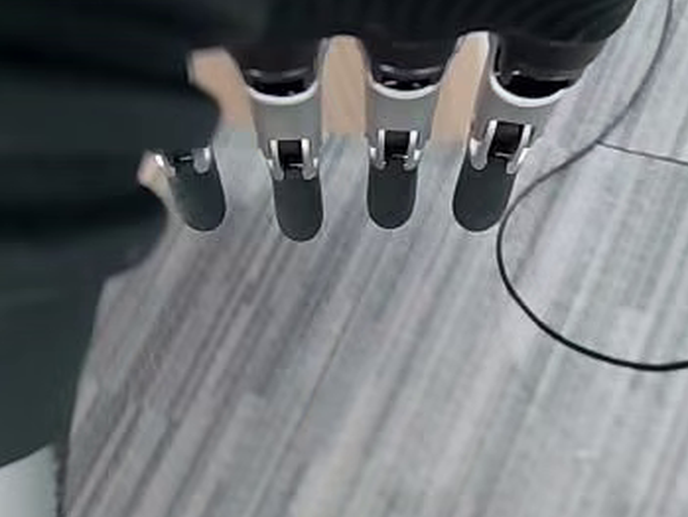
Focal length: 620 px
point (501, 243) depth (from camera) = 734 millimeters
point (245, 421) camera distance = 697 millimeters
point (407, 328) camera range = 713 millimeters
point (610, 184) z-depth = 743 millimeters
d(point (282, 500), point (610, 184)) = 495 millimeters
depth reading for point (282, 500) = 651 millimeters
